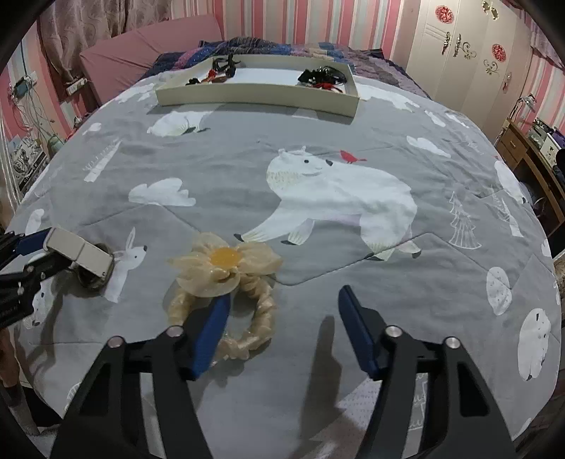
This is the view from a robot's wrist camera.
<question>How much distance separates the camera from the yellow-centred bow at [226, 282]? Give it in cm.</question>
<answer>11.5 cm</answer>
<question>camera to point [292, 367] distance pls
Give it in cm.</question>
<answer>11.3 cm</answer>
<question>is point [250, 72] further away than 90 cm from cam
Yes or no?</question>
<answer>No</answer>
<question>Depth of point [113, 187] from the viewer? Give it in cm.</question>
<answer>18.8 cm</answer>
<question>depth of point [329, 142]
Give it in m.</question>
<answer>0.233 m</answer>
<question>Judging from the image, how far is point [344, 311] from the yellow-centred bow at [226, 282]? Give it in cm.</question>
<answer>6.5 cm</answer>
